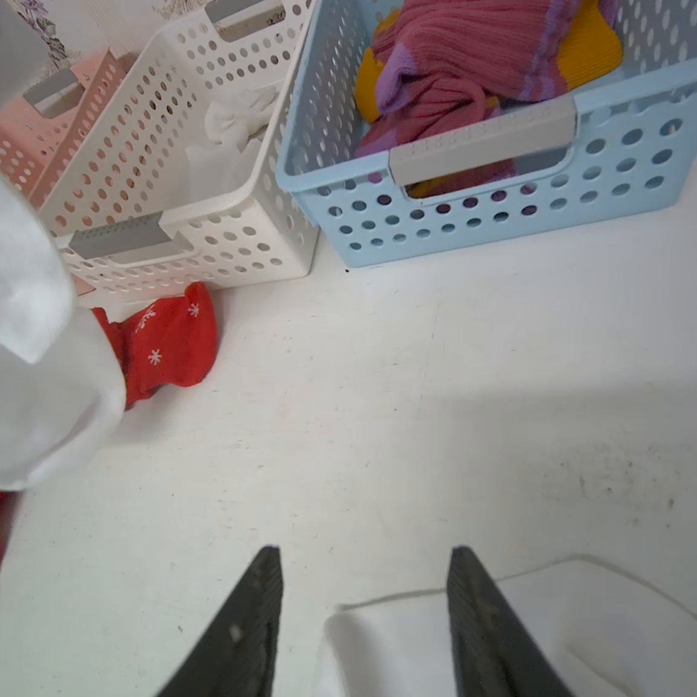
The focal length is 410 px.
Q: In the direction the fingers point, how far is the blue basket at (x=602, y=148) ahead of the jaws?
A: Around 14.1 centimeters forward.
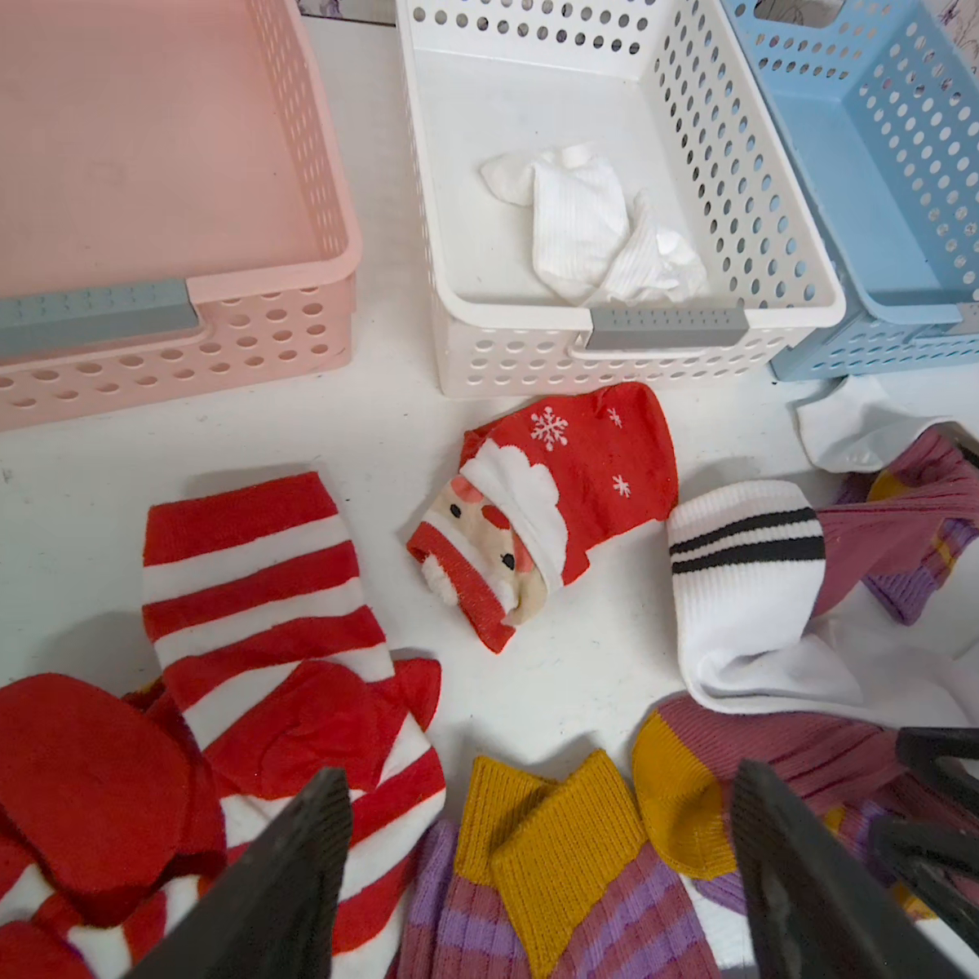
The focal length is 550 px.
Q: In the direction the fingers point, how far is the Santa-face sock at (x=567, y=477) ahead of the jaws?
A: Around 19.5 centimeters forward.
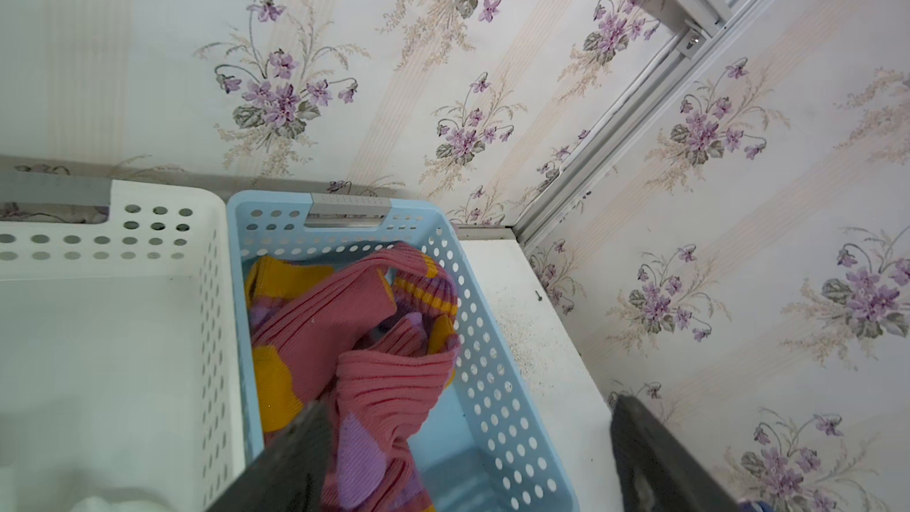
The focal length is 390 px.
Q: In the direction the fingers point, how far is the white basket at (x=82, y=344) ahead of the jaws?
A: Around 12.7 centimeters forward.
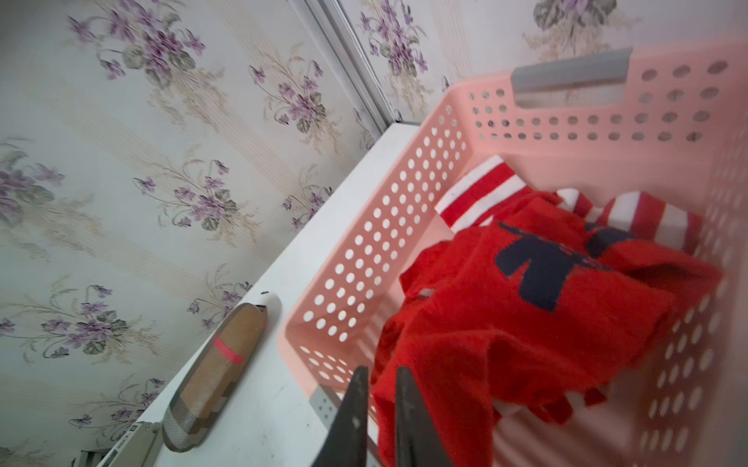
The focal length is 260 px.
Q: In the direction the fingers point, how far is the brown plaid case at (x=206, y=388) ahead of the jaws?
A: Around 12.9 centimeters forward.
